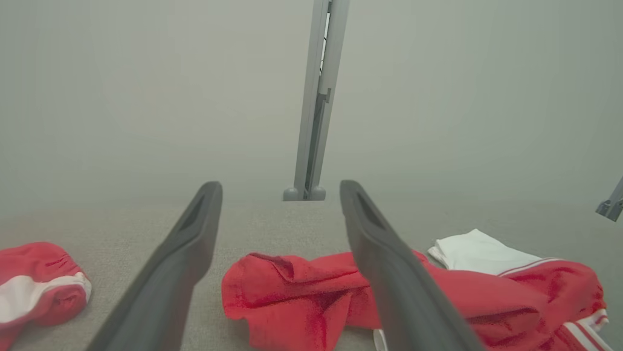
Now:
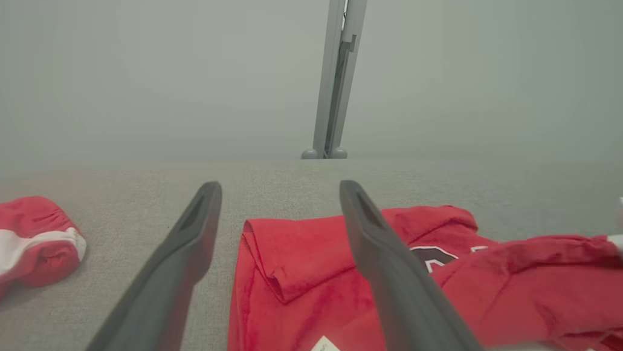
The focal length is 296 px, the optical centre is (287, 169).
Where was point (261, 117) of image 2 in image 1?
[246, 159]
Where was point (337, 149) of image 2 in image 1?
[316, 188]
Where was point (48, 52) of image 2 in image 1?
[47, 98]
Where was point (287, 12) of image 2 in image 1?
[270, 67]
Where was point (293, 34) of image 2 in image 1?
[276, 86]
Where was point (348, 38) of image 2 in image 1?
[324, 91]
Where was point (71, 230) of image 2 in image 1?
[79, 275]
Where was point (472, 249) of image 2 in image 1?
hidden
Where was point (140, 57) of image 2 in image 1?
[134, 104]
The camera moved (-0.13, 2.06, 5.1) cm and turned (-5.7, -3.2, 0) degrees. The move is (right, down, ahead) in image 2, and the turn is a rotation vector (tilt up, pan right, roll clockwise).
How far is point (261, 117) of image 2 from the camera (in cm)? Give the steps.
Match in image 1: (246, 159)
Lens distortion: small
Corrected for the turn = (246, 159) rotated by (5.7, 3.2, 0) degrees = (262, 129)
Disparity in y = 129 - 117 = 12 px
Pixels from centre = 129 - 169 = -40 px
Depth = (focal length · move down - pixels from centre · move ahead) / disparity = (296 · 2.06 - (-40) · 5.1) / 12 = (609.76 - (-204)) / 12 = 813.76 / 12 = 67.8 cm
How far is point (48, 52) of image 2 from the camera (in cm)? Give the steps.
Match in image 1: (47, 98)
Lens distortion: too large to triangulate
Depth by eye ≈ 55.1 cm
